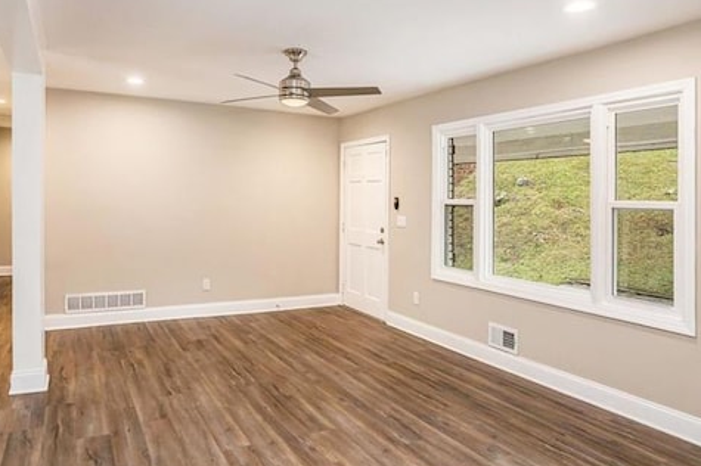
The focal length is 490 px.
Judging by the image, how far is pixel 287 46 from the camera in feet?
11.8

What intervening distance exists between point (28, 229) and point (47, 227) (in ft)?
6.14

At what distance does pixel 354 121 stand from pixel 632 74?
3.58 m

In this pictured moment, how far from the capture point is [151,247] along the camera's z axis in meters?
5.63

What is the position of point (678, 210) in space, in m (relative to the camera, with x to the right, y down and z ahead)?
(2.09, -0.15, 3.28)

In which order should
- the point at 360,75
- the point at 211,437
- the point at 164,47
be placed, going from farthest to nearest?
the point at 360,75, the point at 164,47, the point at 211,437

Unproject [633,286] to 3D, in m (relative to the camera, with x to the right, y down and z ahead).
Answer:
(1.98, 0.37, 3.60)

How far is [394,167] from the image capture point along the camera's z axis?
580 centimetres

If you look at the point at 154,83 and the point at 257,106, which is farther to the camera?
the point at 257,106

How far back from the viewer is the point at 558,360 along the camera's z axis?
399 centimetres

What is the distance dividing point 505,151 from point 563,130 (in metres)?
0.59

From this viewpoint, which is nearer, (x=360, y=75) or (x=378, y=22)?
(x=378, y=22)

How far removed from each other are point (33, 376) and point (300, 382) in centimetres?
198

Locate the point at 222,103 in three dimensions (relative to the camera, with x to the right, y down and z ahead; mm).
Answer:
(-1571, -1577, 5838)

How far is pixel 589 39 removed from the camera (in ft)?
11.3

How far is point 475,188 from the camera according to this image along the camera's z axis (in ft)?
15.6

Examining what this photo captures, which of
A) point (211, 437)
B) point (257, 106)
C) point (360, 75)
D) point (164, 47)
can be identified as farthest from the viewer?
point (257, 106)

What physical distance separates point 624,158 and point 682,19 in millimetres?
945

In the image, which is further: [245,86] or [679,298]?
[245,86]

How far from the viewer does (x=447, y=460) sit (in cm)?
286

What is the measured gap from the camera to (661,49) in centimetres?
328

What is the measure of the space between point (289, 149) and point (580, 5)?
417 centimetres

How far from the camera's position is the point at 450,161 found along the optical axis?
5154 mm
